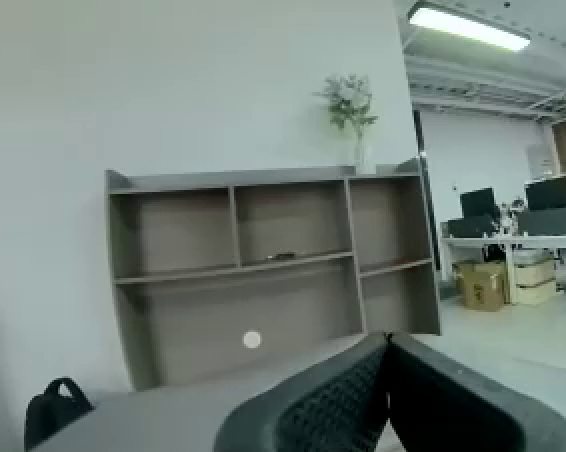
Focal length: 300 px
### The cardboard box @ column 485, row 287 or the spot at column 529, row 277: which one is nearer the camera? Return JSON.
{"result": "spot at column 529, row 277"}

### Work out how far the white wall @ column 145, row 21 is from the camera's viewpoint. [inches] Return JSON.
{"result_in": 36.5}

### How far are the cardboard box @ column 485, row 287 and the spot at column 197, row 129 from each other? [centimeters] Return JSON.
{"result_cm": 358.9}

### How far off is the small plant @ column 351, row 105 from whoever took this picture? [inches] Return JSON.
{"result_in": 32.9}

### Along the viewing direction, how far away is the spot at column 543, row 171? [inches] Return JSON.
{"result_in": 159.5}

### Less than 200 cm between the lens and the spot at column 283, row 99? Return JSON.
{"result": true}

